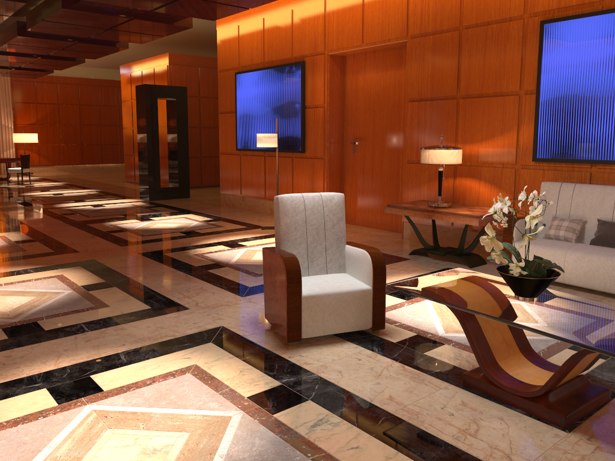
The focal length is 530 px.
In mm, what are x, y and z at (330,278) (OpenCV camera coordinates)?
(160, 490, 3781)

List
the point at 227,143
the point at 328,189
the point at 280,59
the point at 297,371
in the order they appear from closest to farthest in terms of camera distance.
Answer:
the point at 297,371, the point at 328,189, the point at 280,59, the point at 227,143

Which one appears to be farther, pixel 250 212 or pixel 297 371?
pixel 250 212

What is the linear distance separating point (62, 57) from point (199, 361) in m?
12.4

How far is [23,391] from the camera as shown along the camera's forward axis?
9.54 feet

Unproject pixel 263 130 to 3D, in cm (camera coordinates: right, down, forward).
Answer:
(-77, -139, 941)

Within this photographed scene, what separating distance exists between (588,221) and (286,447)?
13.0ft

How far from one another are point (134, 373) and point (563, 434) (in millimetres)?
2314

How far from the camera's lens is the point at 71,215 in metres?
9.41

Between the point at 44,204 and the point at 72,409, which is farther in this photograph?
the point at 44,204

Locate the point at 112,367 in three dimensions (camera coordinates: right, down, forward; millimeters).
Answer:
(-1181, 957, 3214)

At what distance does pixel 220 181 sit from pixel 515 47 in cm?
652

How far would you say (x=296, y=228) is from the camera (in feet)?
12.7

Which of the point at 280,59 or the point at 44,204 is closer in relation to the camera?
the point at 280,59

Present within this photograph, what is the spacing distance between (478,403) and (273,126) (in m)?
7.00

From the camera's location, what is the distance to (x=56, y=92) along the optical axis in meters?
20.8

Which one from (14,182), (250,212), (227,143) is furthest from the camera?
(14,182)

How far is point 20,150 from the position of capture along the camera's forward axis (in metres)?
20.2

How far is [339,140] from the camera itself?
8424mm

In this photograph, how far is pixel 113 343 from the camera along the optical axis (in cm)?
359

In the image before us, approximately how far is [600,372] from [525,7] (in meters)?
4.06

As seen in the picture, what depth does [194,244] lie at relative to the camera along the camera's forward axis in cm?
694

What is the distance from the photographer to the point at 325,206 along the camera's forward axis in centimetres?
397
